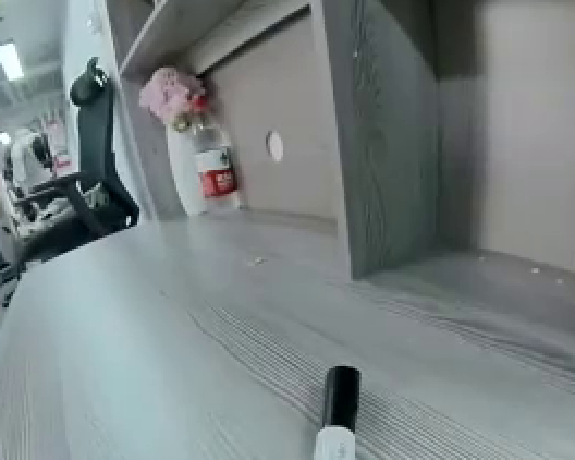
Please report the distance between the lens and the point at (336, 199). It's roughly 257mm from the lens.
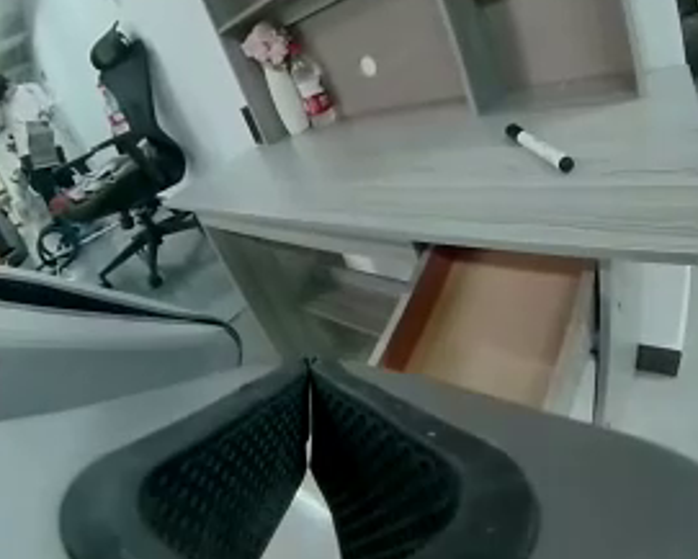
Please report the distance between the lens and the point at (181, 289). It's roughly 1525mm from the lens.
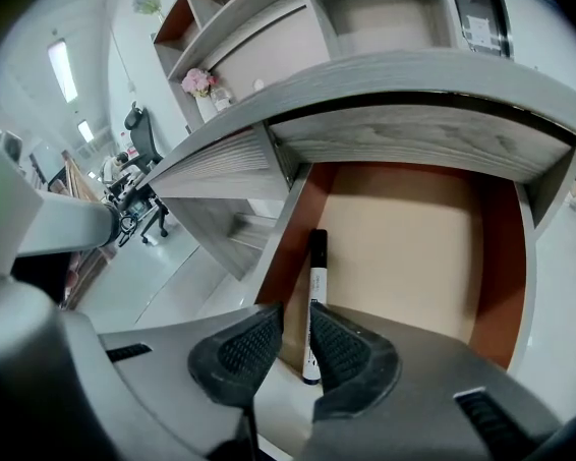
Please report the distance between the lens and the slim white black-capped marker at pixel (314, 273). It's roughly 133mm from the lens.
